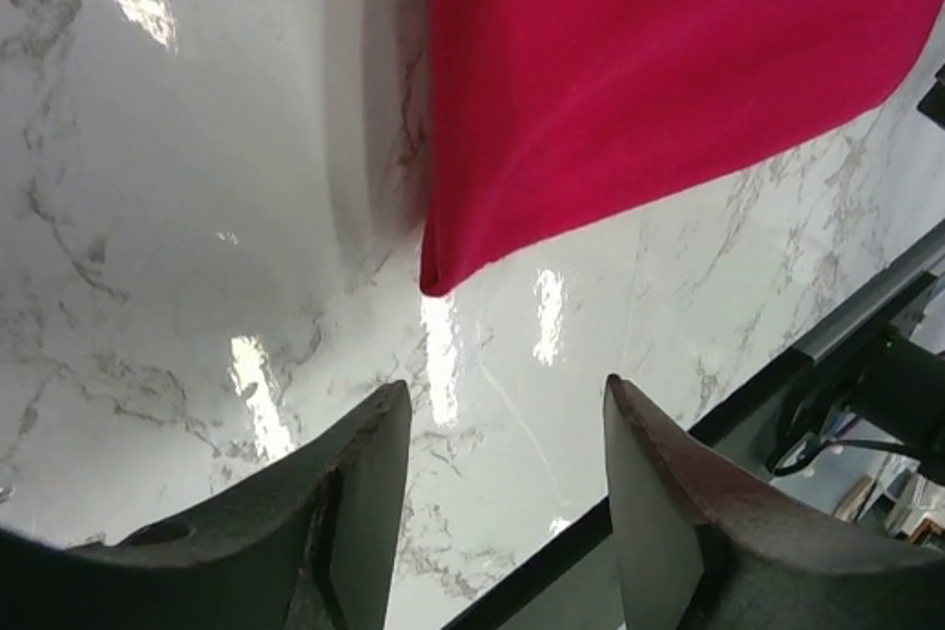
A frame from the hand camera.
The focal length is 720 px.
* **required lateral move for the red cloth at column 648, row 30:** Right
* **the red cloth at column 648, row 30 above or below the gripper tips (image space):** Above
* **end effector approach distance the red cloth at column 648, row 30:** 2.3 inches
